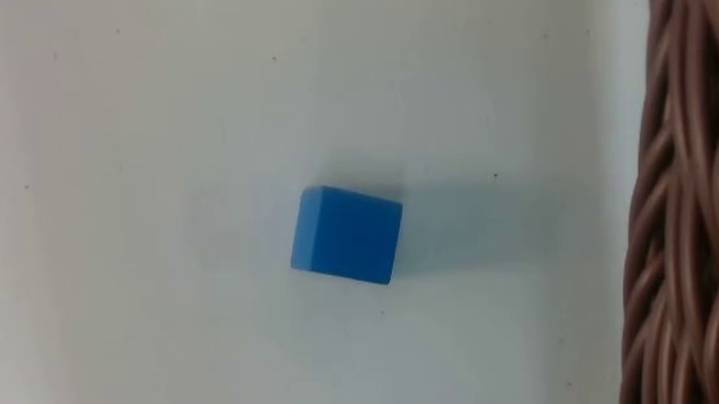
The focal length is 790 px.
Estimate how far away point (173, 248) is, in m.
0.28
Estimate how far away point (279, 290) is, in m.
0.29
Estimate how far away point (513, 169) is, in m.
0.32
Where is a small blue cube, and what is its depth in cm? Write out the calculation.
Pixel: (345, 234)
Edges: (295, 224), (396, 242)
Size in the image = √((396 − 295)² + (242 − 224)²) = 103 px
Real size ≈ 3.6 cm
Depth = focal length × real size / size in the image = 790 × 3.6 / 103 = 27.6 cm
